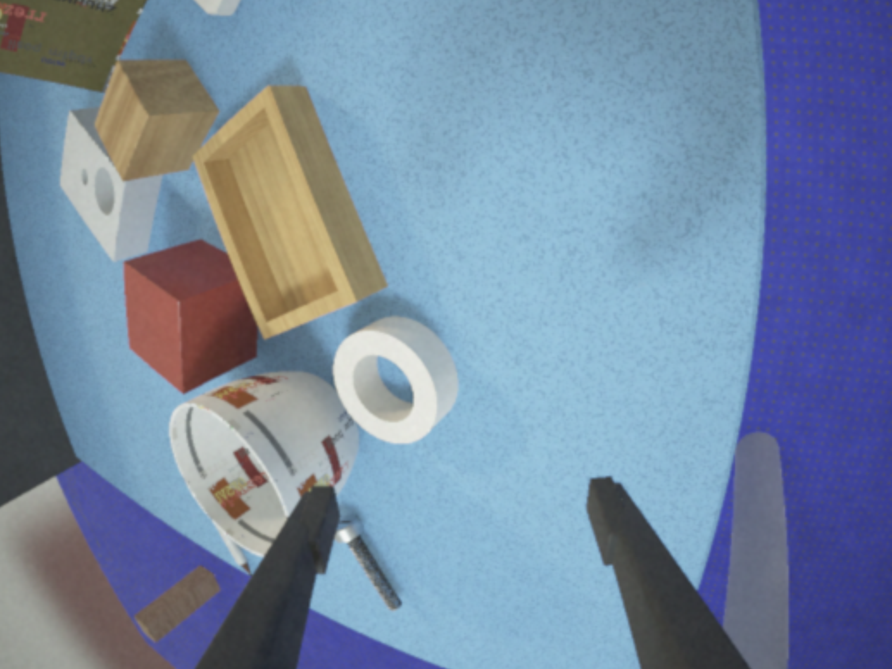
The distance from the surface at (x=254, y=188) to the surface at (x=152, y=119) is 6.2 cm.
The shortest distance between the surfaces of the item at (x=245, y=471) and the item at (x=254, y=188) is 1.8 cm.
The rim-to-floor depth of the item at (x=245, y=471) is 6.1 cm.
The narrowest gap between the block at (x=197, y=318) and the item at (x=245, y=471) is 0.9 cm.
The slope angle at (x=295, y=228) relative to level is 0°.
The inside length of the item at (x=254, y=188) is 8.4 cm.
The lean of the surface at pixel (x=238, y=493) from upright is 5°.
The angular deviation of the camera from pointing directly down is 35°.
